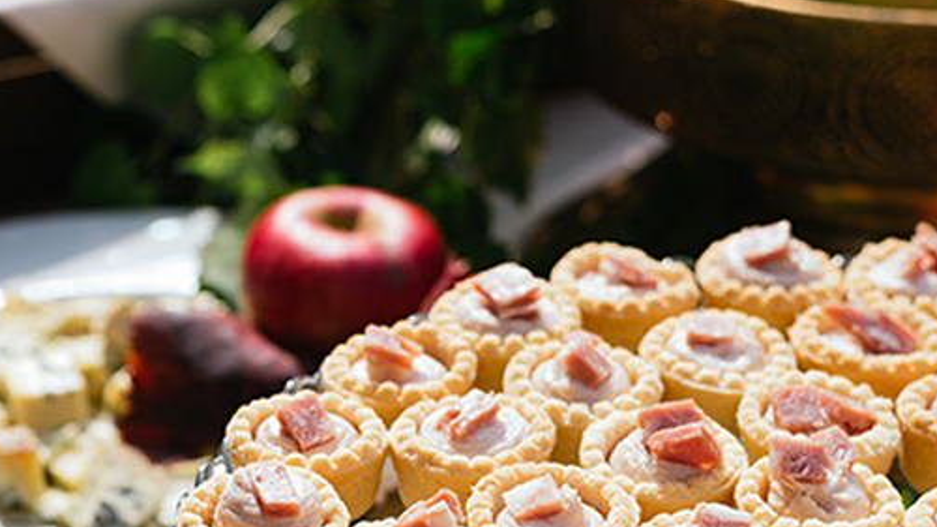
Give me the range from the camera to the spot at pixel (340, 44).
Answer: From the lens, the spot at pixel (340, 44) is about 96.5 centimeters away.
Which of these is closer to the viewer: the spot at pixel (135, 242) or the red apple?
Answer: Of the spot at pixel (135, 242) and the red apple, nearest the camera position is the red apple.
From where this photo was taken, how far away is the spot at pixel (889, 158)?
Answer: The spot at pixel (889, 158) lies at roughly 79.9 centimeters from the camera.
Depth estimate for the spot at pixel (156, 421), please.
Answer: The spot at pixel (156, 421) appears at a camera distance of 82.7 centimeters.
